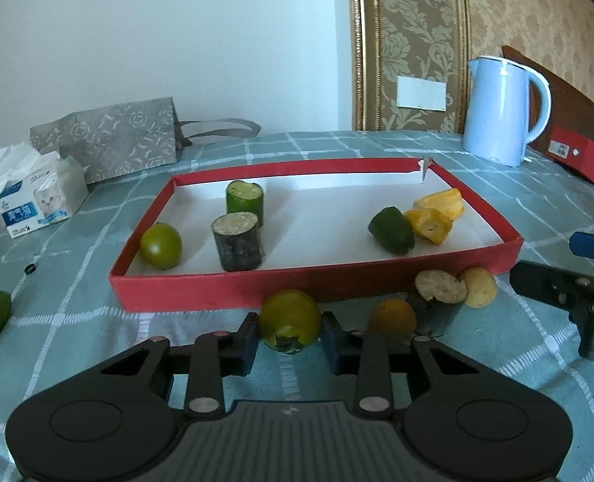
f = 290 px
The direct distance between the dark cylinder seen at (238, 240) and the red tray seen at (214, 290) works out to 4.0 cm.
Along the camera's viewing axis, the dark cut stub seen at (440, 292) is 15.2 cm out.
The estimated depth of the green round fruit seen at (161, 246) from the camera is 20.2 cm.
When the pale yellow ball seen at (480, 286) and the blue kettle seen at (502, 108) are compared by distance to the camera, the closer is the pale yellow ball.
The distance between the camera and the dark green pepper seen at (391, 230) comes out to 22.3 cm.
